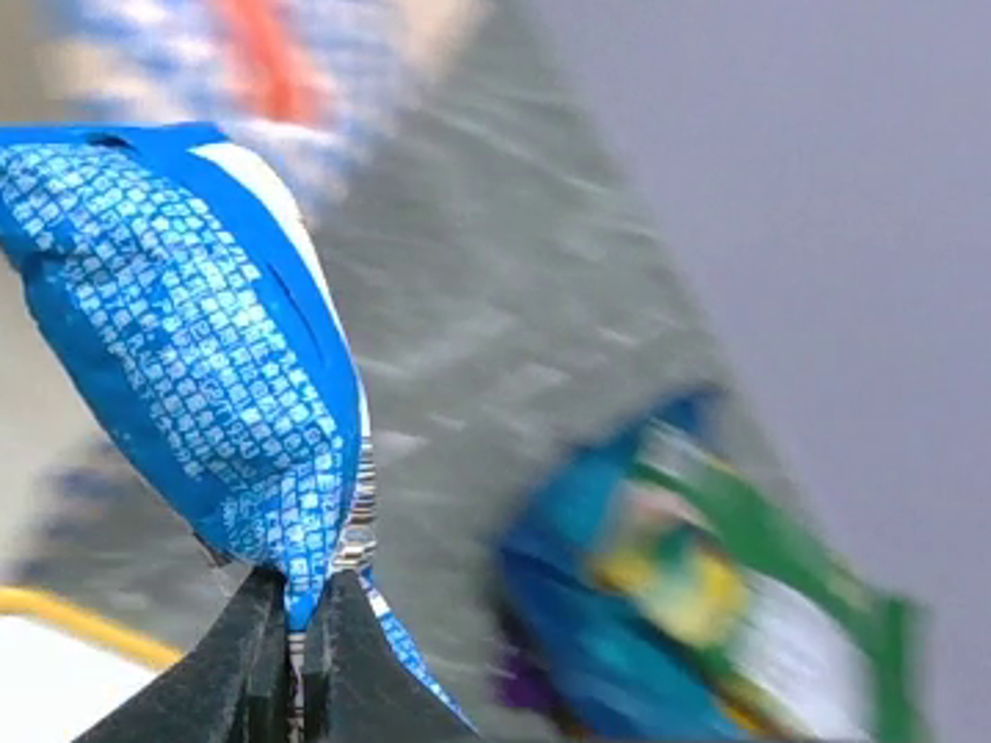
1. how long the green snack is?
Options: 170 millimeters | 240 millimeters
170 millimeters
